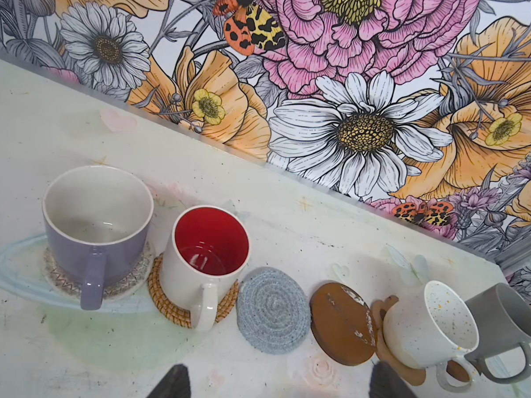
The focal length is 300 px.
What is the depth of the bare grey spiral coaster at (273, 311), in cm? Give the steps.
True size ≈ 10.7 cm
Opposite edges: (273, 268), (273, 353)
Apparent size = 353 - 268 = 85 px
Distance from the camera = focal length · true size / apparent size = 300 · 10.7 / 85 = 37.8 cm
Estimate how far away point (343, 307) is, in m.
0.437
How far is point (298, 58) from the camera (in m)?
0.474
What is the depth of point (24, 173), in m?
0.352
